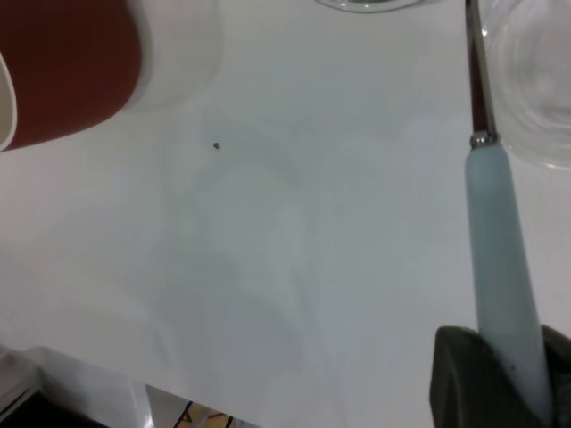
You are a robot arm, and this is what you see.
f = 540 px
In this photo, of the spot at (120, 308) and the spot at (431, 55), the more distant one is the spot at (120, 308).
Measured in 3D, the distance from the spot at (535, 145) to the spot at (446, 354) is 0.16 m.
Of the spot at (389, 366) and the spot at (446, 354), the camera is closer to the spot at (446, 354).
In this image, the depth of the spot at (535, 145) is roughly 0.24 m.
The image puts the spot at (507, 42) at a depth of 0.23 m.
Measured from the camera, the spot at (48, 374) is 1.24 m away.
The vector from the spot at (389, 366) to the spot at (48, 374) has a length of 1.11 m.
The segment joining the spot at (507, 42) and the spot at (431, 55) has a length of 0.03 m.
